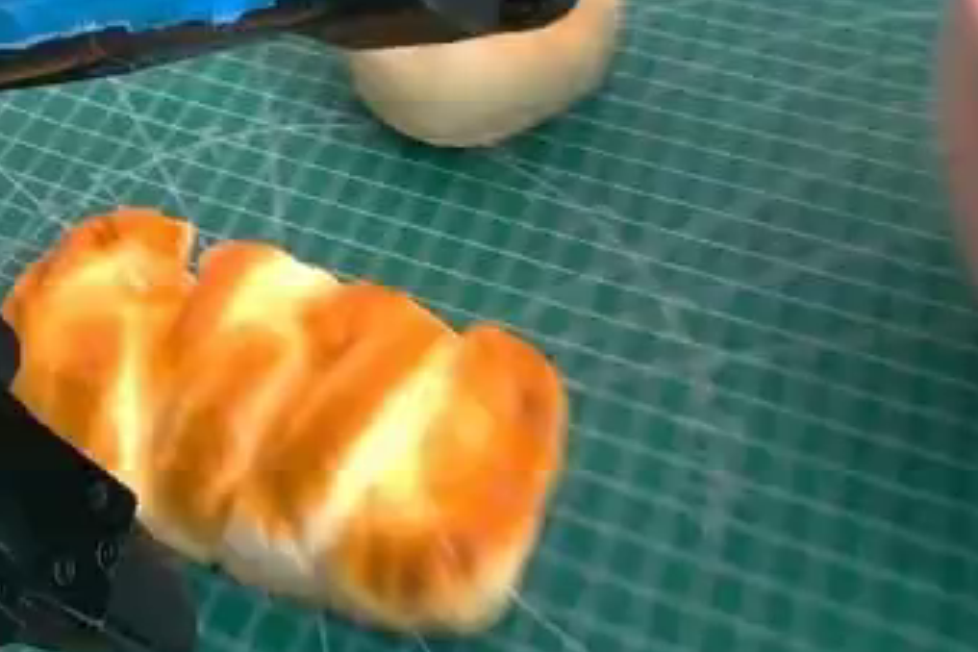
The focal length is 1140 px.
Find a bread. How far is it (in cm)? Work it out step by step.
Pixel: (315, 439)
Edge pixels: (219, 562), (324, 272)
Size in the image = sqrt((324 - 219)^2 + (562 - 272)^2) = 308 px
Real size ≈ 5.6 cm
Distance from the camera = focal length * real size / size in the image = 1140 * 5.6 / 308 = 20.7 cm
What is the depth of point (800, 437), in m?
0.231
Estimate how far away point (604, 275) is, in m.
0.260
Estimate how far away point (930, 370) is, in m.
0.238
